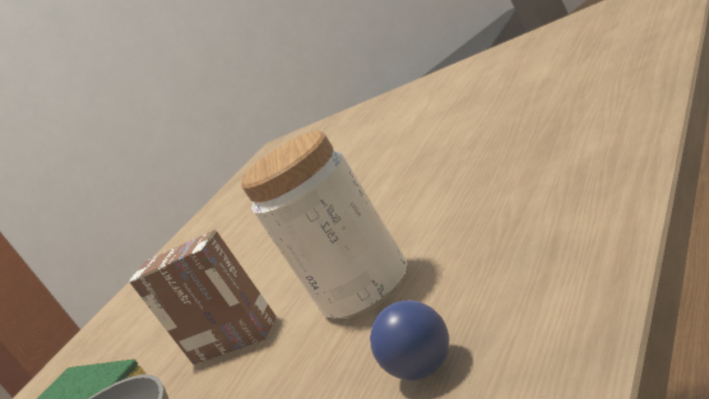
Measure how far the point at [259, 370] and the ball at pixel [409, 340] are from each other. Answer in a sentence. Answer: The real-world distance between the point at [259, 370] and the ball at pixel [409, 340] is approximately 16.9 centimeters.
Length of the straight line joining the box at pixel [204, 298] and the jar at pixel [325, 226]? Reply in plain English. Answer: Straight-line distance, the box at pixel [204, 298] to the jar at pixel [325, 226]: 12.8 centimeters.
Of the jar at pixel [325, 226] and the ball at pixel [409, 340], which one is farther from the camera? Answer in a sentence. Answer: Looking at the ball at pixel [409, 340] and the jar at pixel [325, 226], the one further back is the jar.
